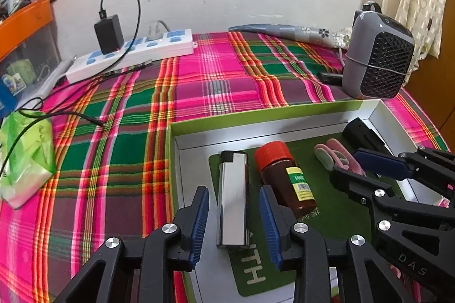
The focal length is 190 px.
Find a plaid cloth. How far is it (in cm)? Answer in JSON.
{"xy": [114, 148], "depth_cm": 16.9}
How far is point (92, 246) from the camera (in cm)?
10.9
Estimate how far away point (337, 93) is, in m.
0.237
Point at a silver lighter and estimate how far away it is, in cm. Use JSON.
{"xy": [233, 197], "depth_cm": 13.3}
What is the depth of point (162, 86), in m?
0.233
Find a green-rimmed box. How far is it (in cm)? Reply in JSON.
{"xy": [171, 166], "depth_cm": 12.2}
